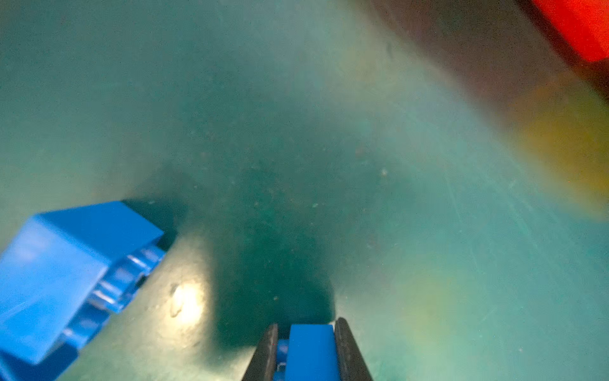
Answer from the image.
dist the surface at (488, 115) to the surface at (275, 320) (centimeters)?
around 13.7 centimeters
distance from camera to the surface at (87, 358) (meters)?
around 0.086 meters
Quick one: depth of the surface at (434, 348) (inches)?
around 4.6 inches
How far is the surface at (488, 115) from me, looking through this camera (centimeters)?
around 10.4 centimeters
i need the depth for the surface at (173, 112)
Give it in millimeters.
around 80 millimeters
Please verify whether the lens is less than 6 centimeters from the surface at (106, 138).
no
